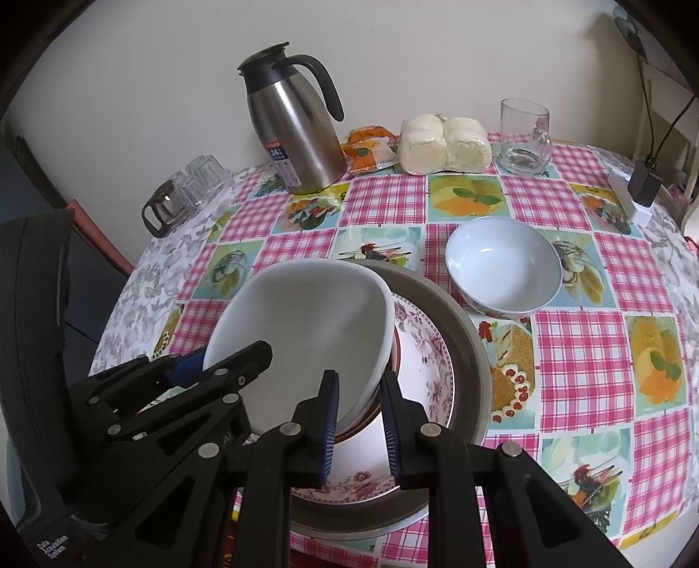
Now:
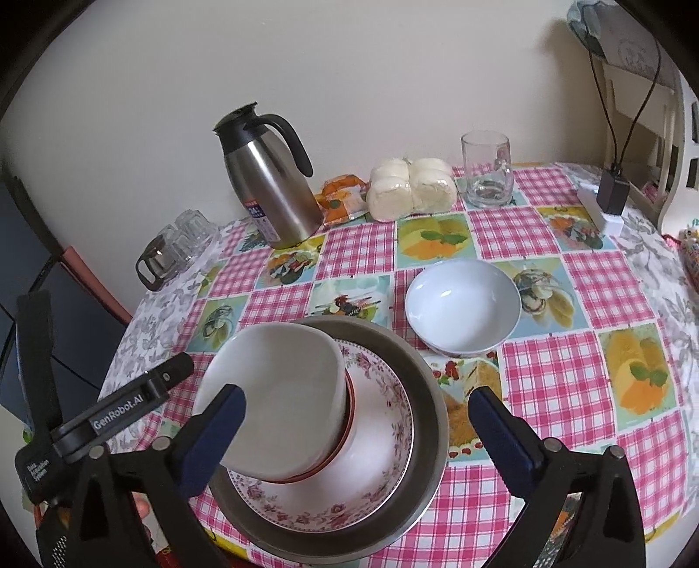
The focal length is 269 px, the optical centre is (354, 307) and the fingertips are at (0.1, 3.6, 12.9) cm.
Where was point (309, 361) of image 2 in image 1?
[351, 303]
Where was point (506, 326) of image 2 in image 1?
[544, 291]
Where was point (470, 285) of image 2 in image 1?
[510, 245]
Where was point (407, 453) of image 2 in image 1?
[446, 416]
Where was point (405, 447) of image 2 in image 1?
[443, 409]
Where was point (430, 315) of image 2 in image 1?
[470, 270]
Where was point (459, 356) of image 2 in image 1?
[499, 316]
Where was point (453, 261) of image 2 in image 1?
[493, 218]
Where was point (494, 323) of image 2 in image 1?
[532, 287]
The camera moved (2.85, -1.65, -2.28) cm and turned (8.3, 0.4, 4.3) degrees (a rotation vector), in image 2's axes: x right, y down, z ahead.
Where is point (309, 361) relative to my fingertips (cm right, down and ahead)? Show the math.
Match in image 1: (351, 303)
Lens distortion: small
Without the rotation = (351, 303) rotated by (-8.3, -0.4, -4.3) degrees = (350, 342)
Parallax in x = 350 − 309 = 41 px
Pixels from centre = 350 − 354 = -4 px
Depth = (focal length × move right − pixels from centre × move ahead) / parallax = (269 × 2.85 − (-4) × (-2.28)) / 41 = (766.65 − 9.12) / 41 = 757.53 / 41 = 18.5 cm
Right of the camera = (x − centre x) × depth / focal length = (309 − 354) × 18.5 / 269 = -3.1 cm
Down from the camera = (y − centre y) × depth / focal length = (361 − 307) × 18.5 / 269 = 3.7 cm
From the fingertips = (right, down, depth) − fingertips = (-3.1, 3.7, 18.5) − (0.1, 3.6, 12.9) = (-3.2, 0.1, 5.6) cm
Would closing now pinch that exact spot? no
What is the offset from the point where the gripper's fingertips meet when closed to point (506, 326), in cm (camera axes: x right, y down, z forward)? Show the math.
Match in image 1: (544, 291)
Lens distortion: too large to triangulate
Depth ≈ 22.3 cm
Right of the camera ≈ 14.2 cm
Down from the camera ≈ 1.7 cm
From the fingertips = (right, down, depth) − fingertips = (14.2, 1.7, 22.3) − (0.1, 3.6, 12.9) = (14.1, -1.9, 9.4) cm
Would closing now pinch that exact spot? no
